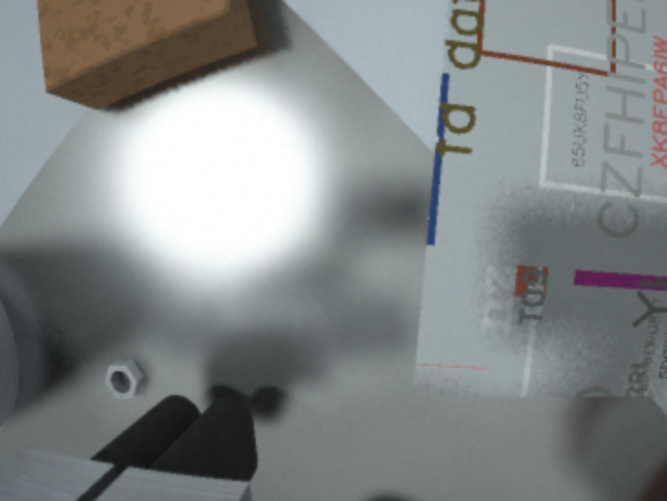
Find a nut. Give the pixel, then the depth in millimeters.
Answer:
(117, 384), 137 millimeters

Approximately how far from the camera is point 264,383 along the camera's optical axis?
0.135 meters

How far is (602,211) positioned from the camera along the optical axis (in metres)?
0.122

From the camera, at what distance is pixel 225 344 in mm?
135

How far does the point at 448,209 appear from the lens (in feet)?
0.414

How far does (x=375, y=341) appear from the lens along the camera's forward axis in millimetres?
131

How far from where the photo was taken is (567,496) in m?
0.129

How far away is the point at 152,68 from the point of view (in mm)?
119

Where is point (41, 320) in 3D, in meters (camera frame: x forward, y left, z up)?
(0.140, 0.091, -0.021)

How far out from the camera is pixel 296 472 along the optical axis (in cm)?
13.6
